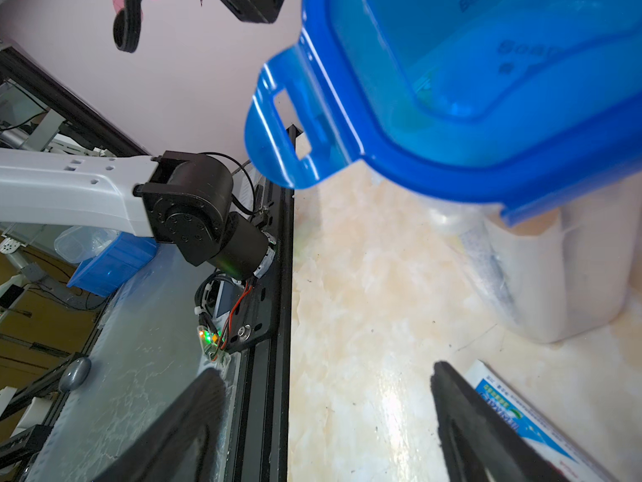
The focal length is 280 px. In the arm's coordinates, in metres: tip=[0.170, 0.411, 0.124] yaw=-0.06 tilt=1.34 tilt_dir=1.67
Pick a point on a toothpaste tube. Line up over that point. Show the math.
Toothpaste tube: at (540, 423)
Where the gripper would land: (438, 450)
Error right in the image ≈ 0.054 m
Error up in the image ≈ 0.003 m
Image right, in the arm's axes = (cos(yaw), sin(yaw)) = (cos(-0.06), sin(-0.06)) = (0.998, -0.060)
Image up, in the arm's axes = (-sin(yaw), cos(yaw)) = (0.060, 0.998)
Move = error right × image right + error up × image up = 0.054 × (0.998, -0.060) + 0.003 × (0.060, 0.998) = (0.054, 0.000) m
Goal = tip + move = (0.170, 0.411) + (0.054, 0.000) = (0.224, 0.411) m
Distance to move = √(0.054² + 0.000²) = 0.054 m
Lined up before the move (within 0.02 m)? 0.054 ≥ 0.02, so no
